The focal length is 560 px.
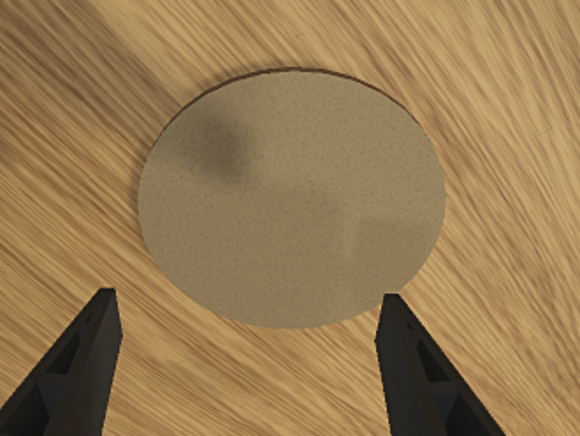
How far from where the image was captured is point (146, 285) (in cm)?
20.5

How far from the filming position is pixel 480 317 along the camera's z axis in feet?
0.72

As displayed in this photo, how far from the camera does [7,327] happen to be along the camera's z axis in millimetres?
219

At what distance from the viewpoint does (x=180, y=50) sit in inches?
6.08

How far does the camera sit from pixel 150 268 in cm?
20.0

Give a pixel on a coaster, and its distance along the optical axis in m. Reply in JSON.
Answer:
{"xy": [290, 197], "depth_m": 0.180}

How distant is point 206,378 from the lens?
0.24 metres
